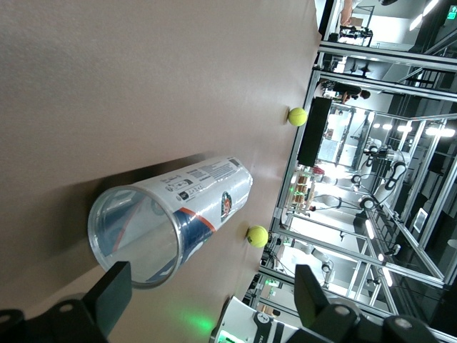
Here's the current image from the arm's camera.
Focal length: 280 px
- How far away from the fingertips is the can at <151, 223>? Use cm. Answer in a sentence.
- The gap from the gripper tips to the can at <151, 223> is around 11 cm.
